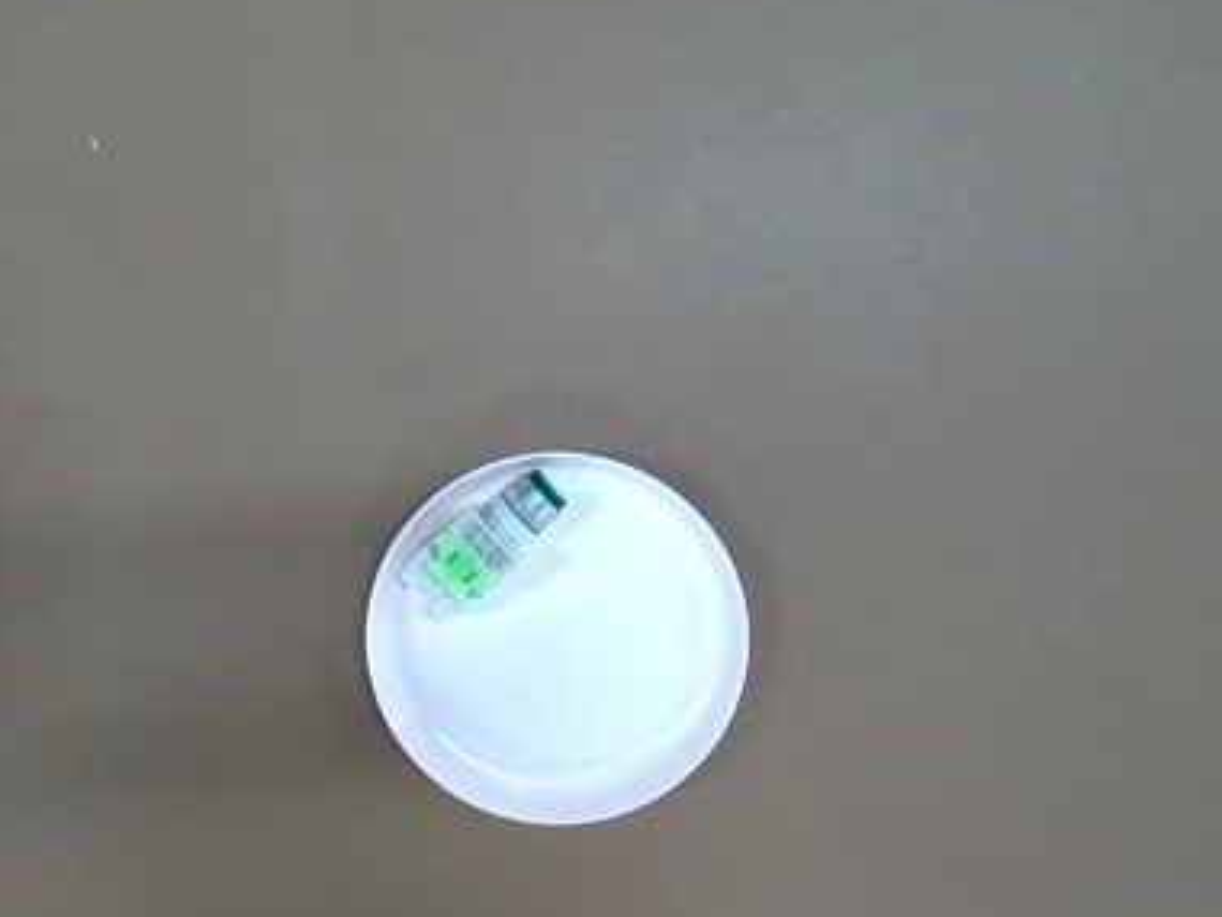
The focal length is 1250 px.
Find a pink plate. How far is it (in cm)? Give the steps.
Pixel: (602, 722)
Edges: (364, 640), (747, 640)
Size in pixels = 747 - 364 = 383 px
True size ≈ 18.5 cm
Depth = focal length × true size / size in pixels = 1250 × 18.5 / 383 = 60.4 cm
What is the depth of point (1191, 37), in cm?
55.1
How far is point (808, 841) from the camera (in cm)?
63.2
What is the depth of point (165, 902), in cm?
65.6
